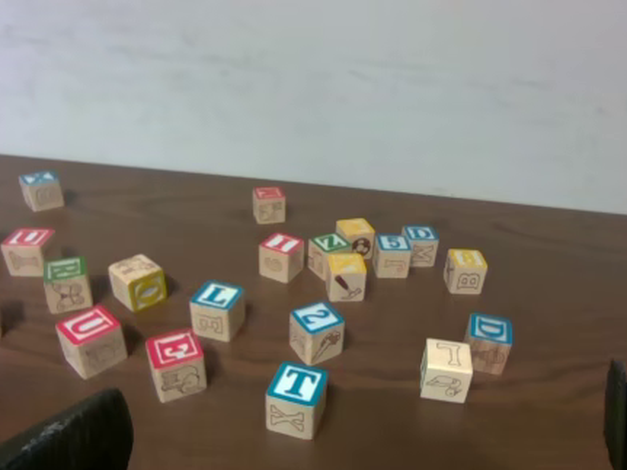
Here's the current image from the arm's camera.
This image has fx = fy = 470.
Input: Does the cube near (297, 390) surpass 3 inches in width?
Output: no
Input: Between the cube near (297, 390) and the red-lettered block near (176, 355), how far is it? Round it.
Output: about 3 inches
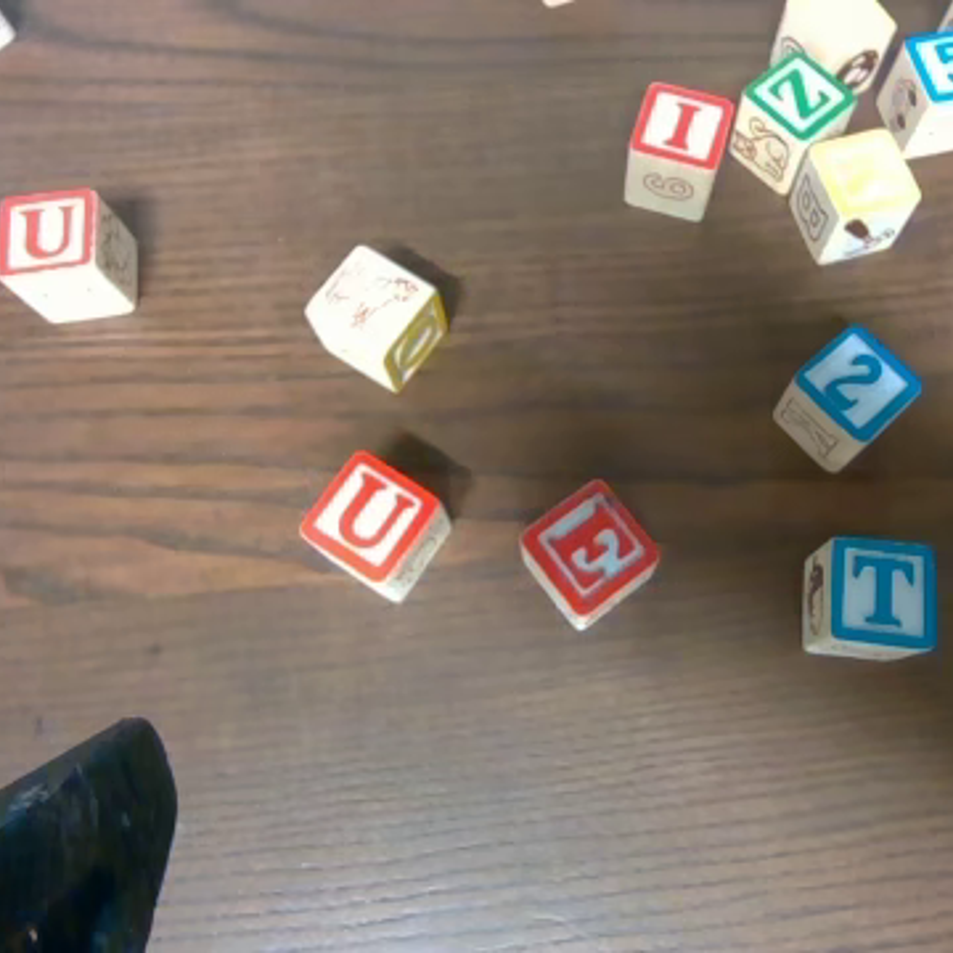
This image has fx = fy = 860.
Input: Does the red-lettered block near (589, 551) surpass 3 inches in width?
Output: no
